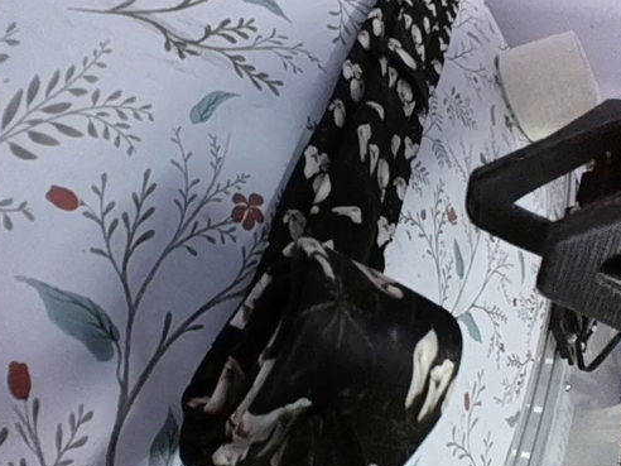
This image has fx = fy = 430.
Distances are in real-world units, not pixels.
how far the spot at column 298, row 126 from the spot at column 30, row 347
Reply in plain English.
The 3D distance between the spot at column 298, row 126 and the spot at column 30, row 347 comes to 12.6 cm.

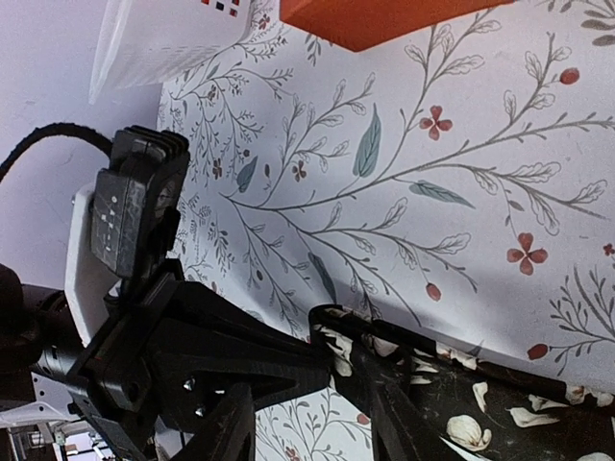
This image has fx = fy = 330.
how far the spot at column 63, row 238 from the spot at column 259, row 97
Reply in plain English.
The 3D distance between the spot at column 63, row 238 and the spot at column 259, row 97 comes to 43.5 cm.

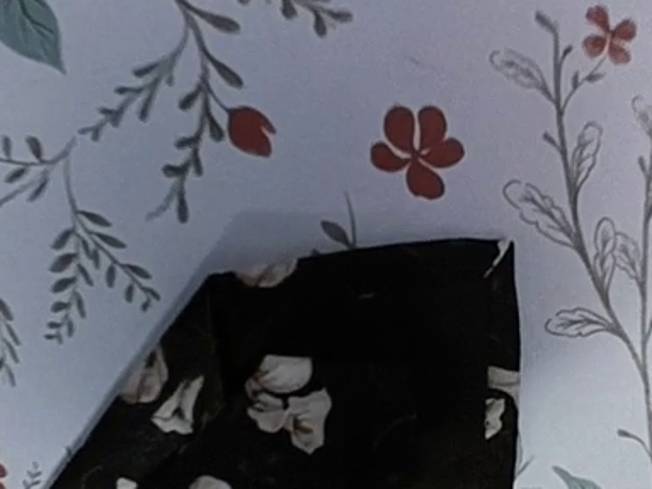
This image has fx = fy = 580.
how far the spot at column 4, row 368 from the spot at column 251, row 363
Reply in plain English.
The 3D distance between the spot at column 4, row 368 and the spot at column 251, row 363 comes to 6.0 cm.

